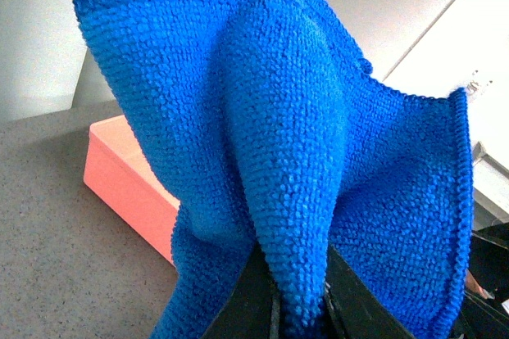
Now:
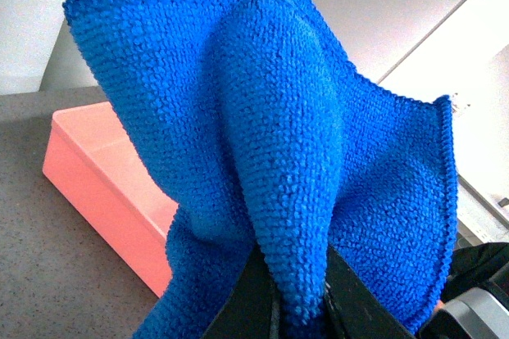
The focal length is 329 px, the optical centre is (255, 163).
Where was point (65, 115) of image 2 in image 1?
[101, 126]
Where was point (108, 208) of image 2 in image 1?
[147, 210]
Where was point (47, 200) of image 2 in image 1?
[90, 207]
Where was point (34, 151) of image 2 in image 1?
[74, 164]
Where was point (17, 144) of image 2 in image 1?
[59, 158]
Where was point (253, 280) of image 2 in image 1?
on the gripper
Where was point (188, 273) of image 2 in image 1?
moved
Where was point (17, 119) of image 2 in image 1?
[56, 135]
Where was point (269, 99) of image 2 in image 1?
moved
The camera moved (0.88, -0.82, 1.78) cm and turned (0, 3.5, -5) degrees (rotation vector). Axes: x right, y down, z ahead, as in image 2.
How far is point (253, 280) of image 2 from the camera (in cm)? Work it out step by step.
Same point in image 1: it moves with the camera, so can't triangulate
Depth ~ 6.7 cm
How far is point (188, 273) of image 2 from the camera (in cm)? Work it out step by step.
Same point in image 1: it moved, so can't triangulate
Depth ~ 9.6 cm
